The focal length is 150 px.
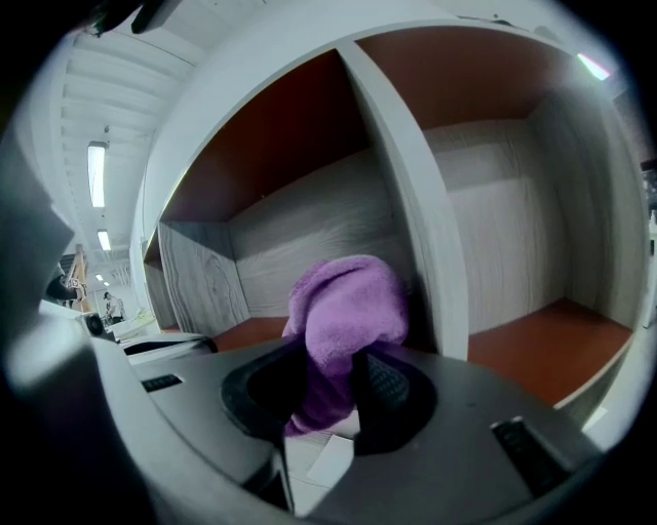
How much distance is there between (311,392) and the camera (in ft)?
0.269

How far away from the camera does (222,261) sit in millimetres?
264

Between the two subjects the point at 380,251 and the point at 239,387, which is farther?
the point at 380,251

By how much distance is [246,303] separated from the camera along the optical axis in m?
0.293

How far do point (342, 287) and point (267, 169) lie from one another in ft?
0.562

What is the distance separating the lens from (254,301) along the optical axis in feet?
0.931

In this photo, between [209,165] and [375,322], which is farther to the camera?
[209,165]

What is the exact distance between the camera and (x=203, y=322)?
20.4 centimetres

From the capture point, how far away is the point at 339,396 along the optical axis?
0.077m

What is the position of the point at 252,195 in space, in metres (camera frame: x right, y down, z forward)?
(-0.121, -0.101, 0.222)

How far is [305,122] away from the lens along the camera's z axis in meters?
0.113

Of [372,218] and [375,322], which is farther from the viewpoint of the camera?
[372,218]

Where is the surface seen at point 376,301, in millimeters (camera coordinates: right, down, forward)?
(29, 26, 90)

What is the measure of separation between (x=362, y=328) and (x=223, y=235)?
1.039 ft

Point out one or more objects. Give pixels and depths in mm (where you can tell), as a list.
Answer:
- upright grey divider (411, 226)
- soft purple fleece cloth (344, 307): 87 mm

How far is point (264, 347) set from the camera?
0.075 m

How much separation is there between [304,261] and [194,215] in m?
0.203

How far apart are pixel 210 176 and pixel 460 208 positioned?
0.956ft
